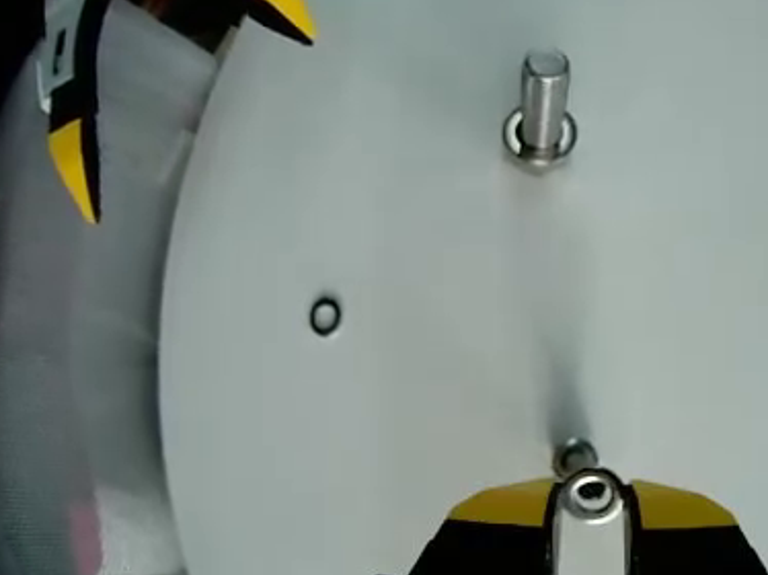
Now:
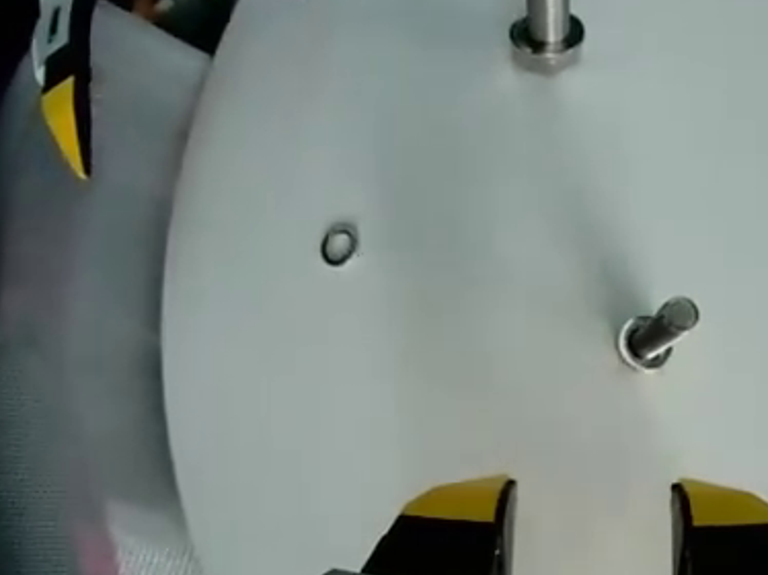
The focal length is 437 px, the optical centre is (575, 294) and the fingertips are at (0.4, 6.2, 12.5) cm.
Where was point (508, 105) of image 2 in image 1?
[494, 203]
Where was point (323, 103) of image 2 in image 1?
[321, 162]
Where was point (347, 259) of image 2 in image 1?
[332, 330]
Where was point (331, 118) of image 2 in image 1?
[327, 180]
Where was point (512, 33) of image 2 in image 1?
[505, 130]
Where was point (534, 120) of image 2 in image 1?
[515, 226]
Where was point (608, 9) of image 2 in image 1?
[609, 100]
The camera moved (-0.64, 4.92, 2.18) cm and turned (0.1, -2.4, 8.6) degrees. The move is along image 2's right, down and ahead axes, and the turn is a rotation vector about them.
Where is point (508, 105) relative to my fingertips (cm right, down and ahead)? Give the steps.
Same point in image 1: (494, 203)
Lens distortion: too large to triangulate
Depth ≈ 18.6 cm
Right of the camera ≈ -3.1 cm
Down from the camera ≈ -8.7 cm
Offset = (right, down, depth) - fingertips = (-3.1, -8.7, 18.6) - (0.4, 6.2, 12.5) = (-3.5, -14.9, 6.1) cm
Would the fingertips close on that exact spot? no
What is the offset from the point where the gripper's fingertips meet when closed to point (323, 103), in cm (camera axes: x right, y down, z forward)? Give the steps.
Same point in image 1: (321, 162)
Lens distortion: too large to triangulate
Depth ≈ 18.7 cm
Right of the camera ≈ -13.3 cm
Down from the camera ≈ -10.1 cm
Offset = (right, down, depth) - fingertips = (-13.3, -10.1, 18.7) - (0.4, 6.2, 12.5) = (-13.7, -16.3, 6.2) cm
Would the fingertips close on that exact spot? no
